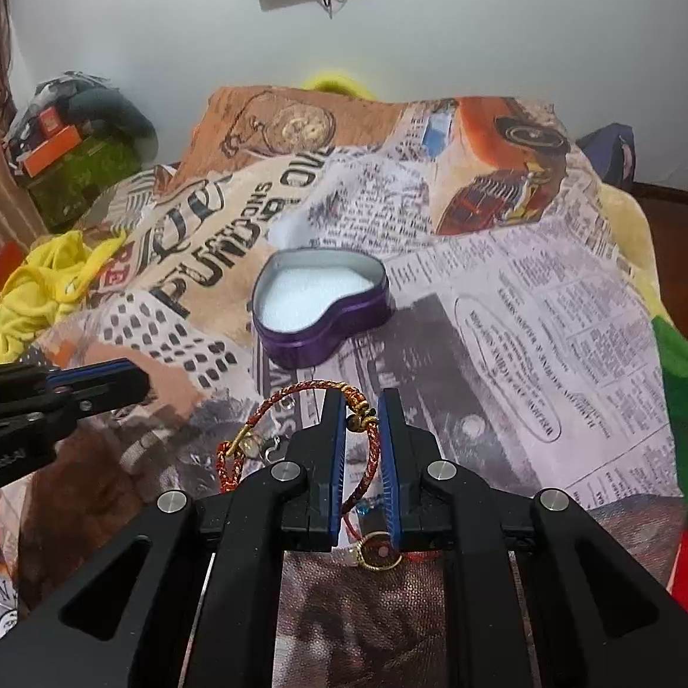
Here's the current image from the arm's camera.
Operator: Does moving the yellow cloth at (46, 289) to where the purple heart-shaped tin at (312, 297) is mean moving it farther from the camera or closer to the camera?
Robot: closer
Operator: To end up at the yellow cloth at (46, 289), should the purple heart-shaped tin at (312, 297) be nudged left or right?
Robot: left
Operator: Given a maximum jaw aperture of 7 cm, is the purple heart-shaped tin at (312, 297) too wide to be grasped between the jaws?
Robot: yes
